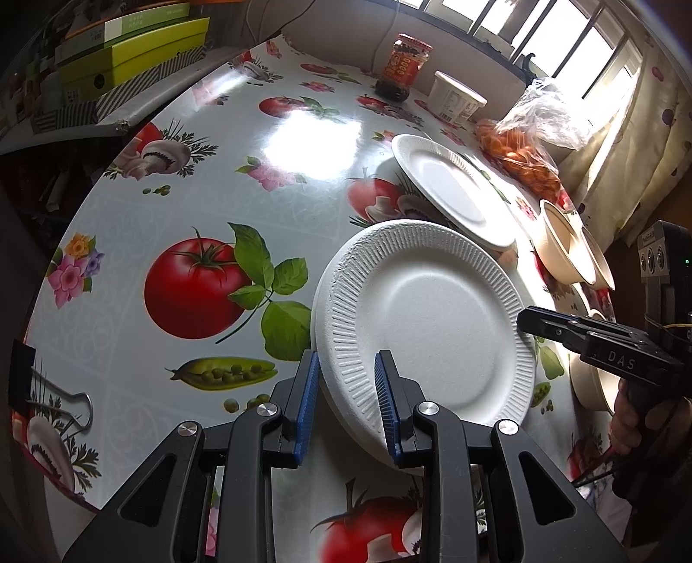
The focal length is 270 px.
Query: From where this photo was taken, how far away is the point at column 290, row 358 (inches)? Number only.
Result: 5.5
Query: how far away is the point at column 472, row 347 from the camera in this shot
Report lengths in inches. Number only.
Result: 6.8
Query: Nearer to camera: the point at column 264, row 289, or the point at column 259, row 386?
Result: point at column 259, row 386
